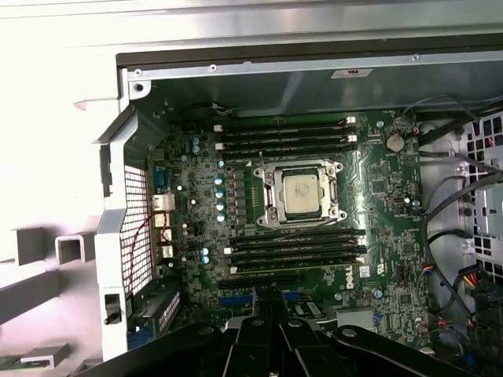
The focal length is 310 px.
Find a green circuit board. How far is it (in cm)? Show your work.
Location: (208, 162)
Edges: (171, 236), (419, 226)
Size in pixels = √((419 - 171)² + (236 - 226)²) = 248 px
True size ≈ 28.6 cm
Distance from the camera = focal length × true size / size in pixels = 310 × 28.6 / 248 = 35.8 cm
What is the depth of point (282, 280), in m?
0.348
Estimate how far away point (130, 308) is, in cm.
21.8
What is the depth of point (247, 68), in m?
0.207
